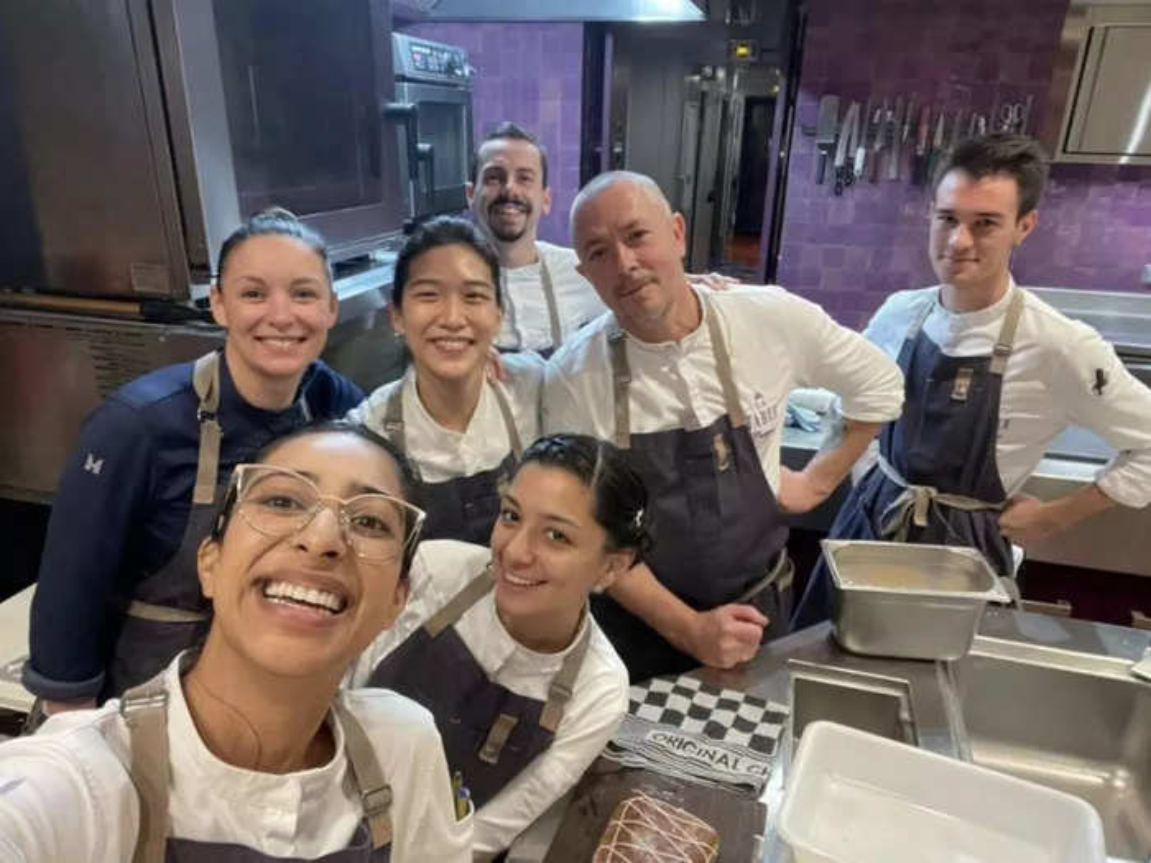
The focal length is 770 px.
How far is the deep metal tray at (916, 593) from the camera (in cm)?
130.5
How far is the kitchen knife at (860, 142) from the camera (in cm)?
318.4
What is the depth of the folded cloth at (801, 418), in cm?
268.8
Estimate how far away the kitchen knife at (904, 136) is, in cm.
315.6
